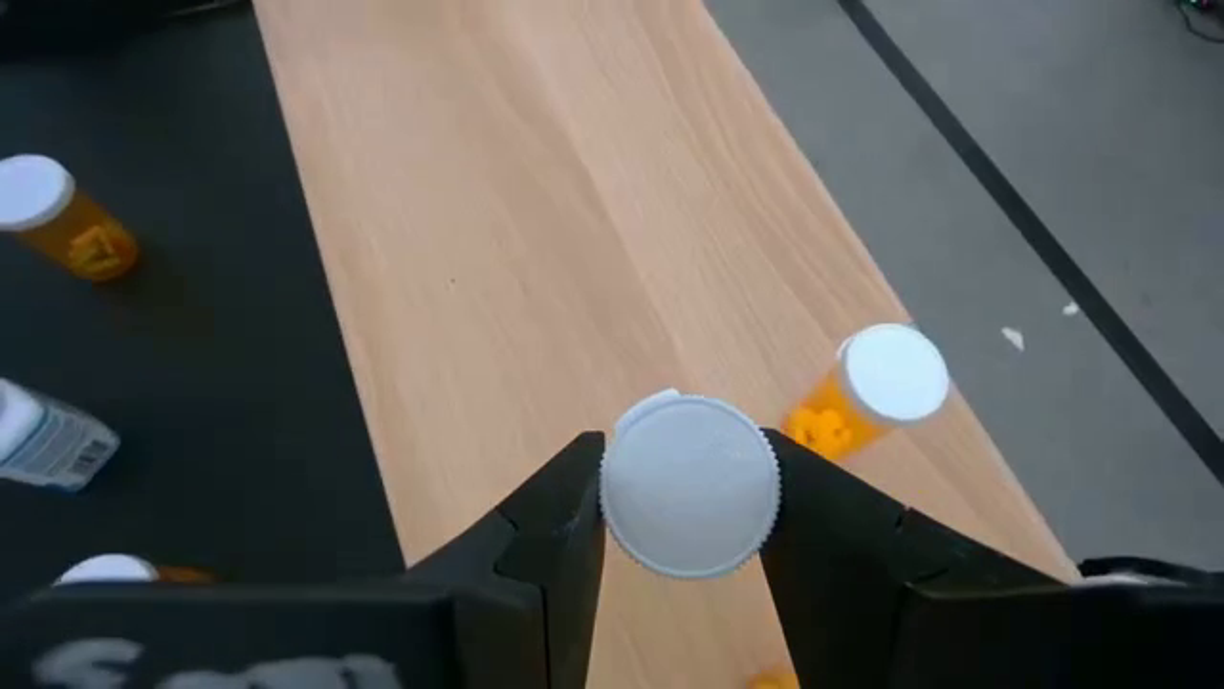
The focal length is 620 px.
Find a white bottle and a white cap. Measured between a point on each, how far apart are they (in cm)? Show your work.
White bottle: pixel (58, 443), depth ≈ 30.1 cm
White cap: pixel (691, 481), depth ≈ 8.8 cm
Gap across the image ≈ 28.5 cm
Depth gap = 30.1 - 8.8 = 21.3 cm
Total distance = √(gap across the image² + depth gap²) = √(28.5² + 21.3²) = 35.6 cm
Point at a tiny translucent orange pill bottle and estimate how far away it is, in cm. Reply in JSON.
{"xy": [52, 217], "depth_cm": 32.6}
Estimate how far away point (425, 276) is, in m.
0.23
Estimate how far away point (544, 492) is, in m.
0.08
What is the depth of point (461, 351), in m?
0.21
